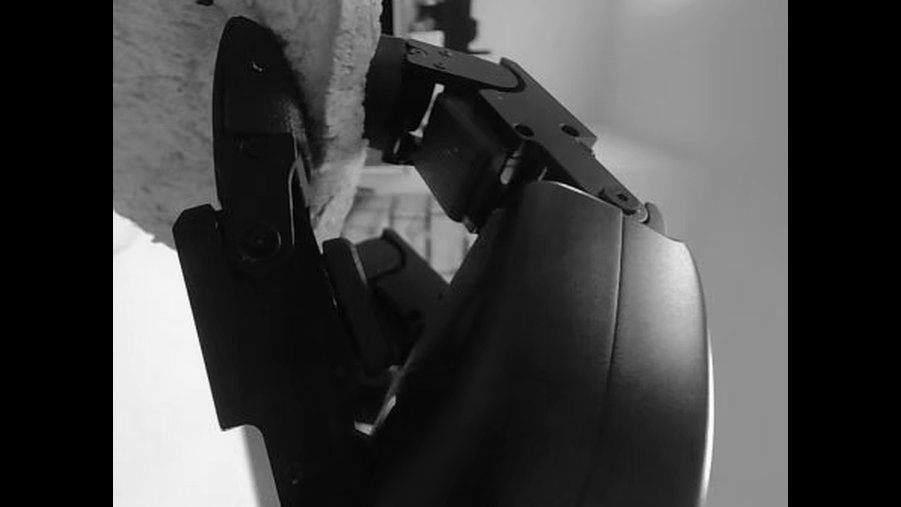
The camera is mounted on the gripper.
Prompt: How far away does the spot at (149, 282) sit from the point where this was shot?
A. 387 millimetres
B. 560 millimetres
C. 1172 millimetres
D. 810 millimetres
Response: A

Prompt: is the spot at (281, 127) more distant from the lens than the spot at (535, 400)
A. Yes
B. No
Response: A

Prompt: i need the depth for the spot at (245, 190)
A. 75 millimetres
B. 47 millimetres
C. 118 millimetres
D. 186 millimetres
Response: A

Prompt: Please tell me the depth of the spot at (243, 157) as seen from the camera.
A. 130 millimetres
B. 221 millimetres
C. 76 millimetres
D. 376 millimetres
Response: C

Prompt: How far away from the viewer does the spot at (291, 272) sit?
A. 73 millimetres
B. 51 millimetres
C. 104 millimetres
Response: A

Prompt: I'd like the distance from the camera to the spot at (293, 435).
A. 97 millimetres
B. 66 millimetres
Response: B

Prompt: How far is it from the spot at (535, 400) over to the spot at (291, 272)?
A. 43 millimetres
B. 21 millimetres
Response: A

